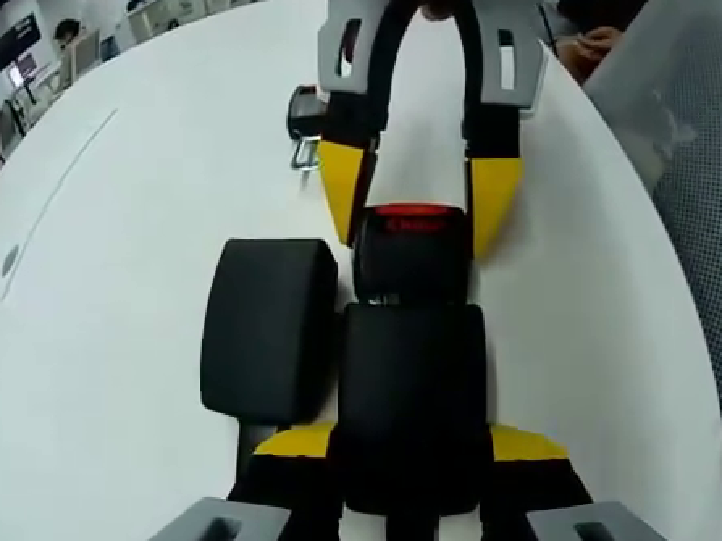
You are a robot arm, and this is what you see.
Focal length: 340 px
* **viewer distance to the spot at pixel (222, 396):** 12 cm
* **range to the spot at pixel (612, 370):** 12 cm
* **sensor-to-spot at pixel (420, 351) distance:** 11 cm
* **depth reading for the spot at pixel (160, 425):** 14 cm
